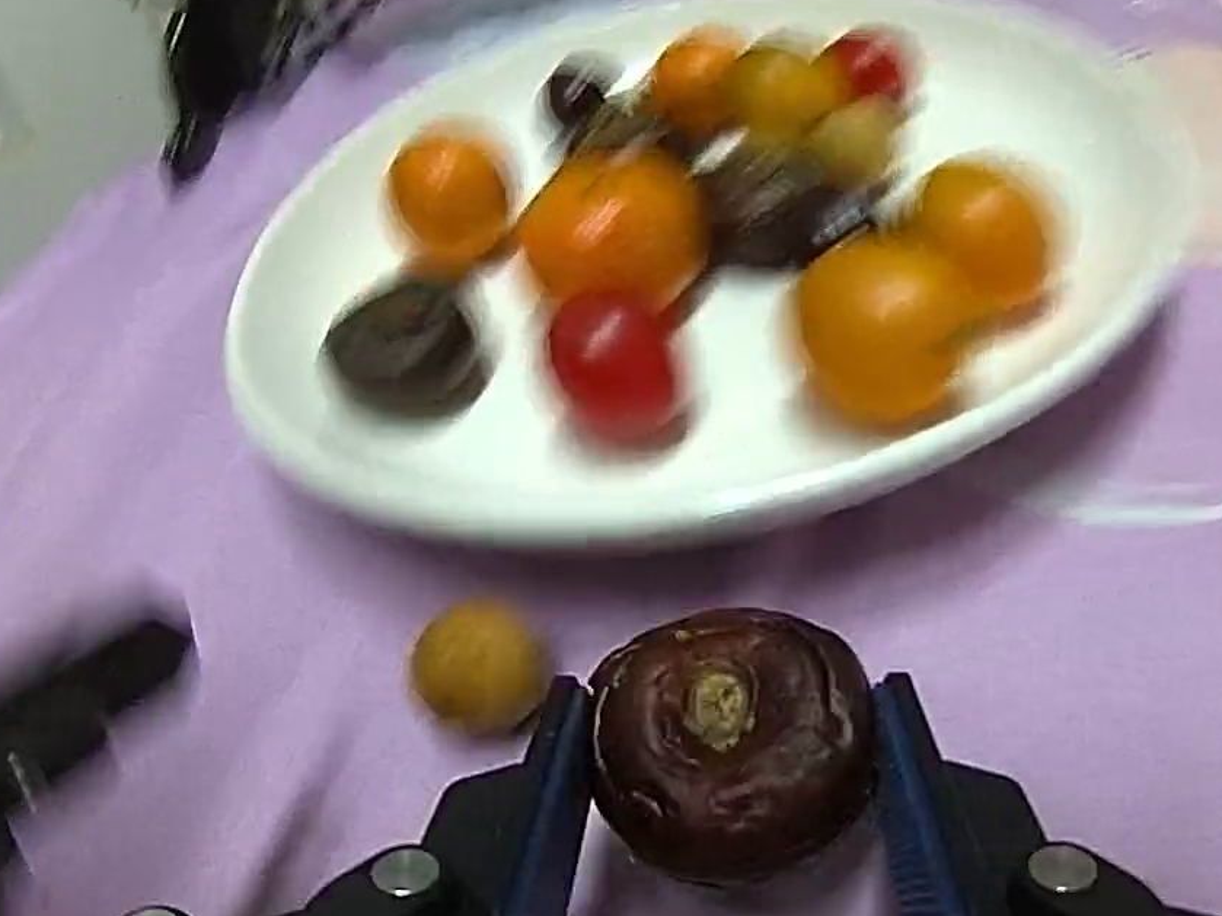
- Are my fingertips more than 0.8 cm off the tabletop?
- yes
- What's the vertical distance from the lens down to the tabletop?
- 13.8 cm
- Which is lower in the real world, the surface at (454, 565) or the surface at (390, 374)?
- the surface at (454, 565)
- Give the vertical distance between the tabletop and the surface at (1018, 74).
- 1.9 cm
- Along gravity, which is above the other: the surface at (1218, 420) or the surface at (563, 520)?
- the surface at (563, 520)
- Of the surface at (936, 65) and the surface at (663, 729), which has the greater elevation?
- the surface at (663, 729)
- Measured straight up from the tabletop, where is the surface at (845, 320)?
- 3.4 cm
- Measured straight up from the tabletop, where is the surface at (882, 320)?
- 3.5 cm
